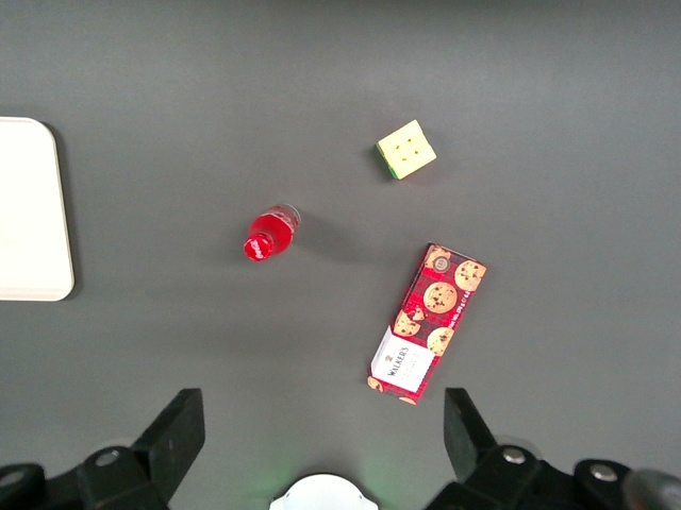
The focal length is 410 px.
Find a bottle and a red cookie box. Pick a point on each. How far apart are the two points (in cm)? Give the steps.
Bottle: at (272, 228), depth ≈ 47.1 cm
Red cookie box: at (445, 282), depth ≈ 58.9 cm
Gap in the image plane ≈ 23.6 cm
Depth gap = 58.9 - 47.1 = 11.8 cm
Straight-line distance = √(gap in the image plane² + depth gap²) = √(23.6² + 11.8²) = 26.4 cm
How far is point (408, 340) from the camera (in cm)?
60.8
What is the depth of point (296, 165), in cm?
58.7
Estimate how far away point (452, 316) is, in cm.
60.0
